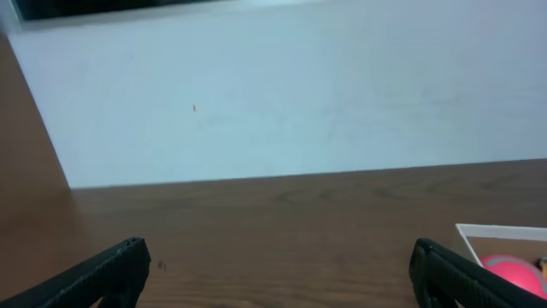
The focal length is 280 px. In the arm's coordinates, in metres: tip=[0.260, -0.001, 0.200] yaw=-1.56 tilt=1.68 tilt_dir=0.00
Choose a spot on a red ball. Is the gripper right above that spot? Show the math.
Red ball: pixel (515, 269)
Going straight down, the gripper lands: below the picture
Offset right in the picture ≈ 0.187 m
Offset up in the picture ≈ 0.100 m
Picture right, in the arm's axes = (cos(yaw), sin(yaw)) = (cos(-1.56), sin(-1.56)) = (0.011, -1.000)
Picture up, in the arm's axes = (-sin(yaw), cos(yaw)) = (1.000, 0.011)
Move = offset right × picture right + offset up × picture up = 0.187 × (0.011, -1.000) + 0.100 × (1.000, 0.011) = (0.102, -0.186) m
Target = tip + move = (0.260, -0.001) + (0.102, -0.186) = (0.362, -0.187) m
Distance to move = √(0.102² + (-0.186)²) = 0.212 m
Lined up (within 0.02 m)? 0.212 ≥ 0.02, so no
